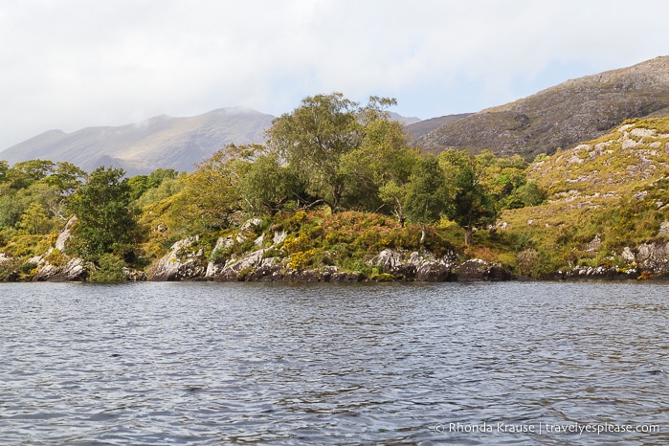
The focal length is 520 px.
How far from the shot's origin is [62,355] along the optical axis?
21641mm

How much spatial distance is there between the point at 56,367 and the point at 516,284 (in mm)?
52606

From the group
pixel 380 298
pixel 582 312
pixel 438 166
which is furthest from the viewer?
pixel 438 166

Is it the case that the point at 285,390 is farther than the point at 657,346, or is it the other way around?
the point at 657,346

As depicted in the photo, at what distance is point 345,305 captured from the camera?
132 feet

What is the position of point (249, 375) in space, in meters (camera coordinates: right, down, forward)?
(-2.94, 5.26, 18.09)

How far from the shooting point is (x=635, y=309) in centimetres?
3416

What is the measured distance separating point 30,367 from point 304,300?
2756cm

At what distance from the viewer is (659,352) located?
2056cm

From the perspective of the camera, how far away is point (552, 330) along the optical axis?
26953 millimetres

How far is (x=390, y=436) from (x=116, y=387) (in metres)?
9.47

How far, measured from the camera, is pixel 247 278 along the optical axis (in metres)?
76.1

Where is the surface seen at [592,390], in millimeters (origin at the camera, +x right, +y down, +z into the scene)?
(7637, 4964, 15508)

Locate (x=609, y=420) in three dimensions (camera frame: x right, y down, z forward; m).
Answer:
(6.75, 4.86, 12.89)

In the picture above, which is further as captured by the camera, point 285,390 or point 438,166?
point 438,166

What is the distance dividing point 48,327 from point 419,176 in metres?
55.7

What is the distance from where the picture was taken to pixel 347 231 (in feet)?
254

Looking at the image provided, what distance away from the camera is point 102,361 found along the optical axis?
20.5m

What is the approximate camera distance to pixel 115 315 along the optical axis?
3619 cm

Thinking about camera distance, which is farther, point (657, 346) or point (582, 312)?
point (582, 312)

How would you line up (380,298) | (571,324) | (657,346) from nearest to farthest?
(657,346) → (571,324) → (380,298)

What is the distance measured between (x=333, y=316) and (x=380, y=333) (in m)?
7.45

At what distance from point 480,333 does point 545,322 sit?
226 inches
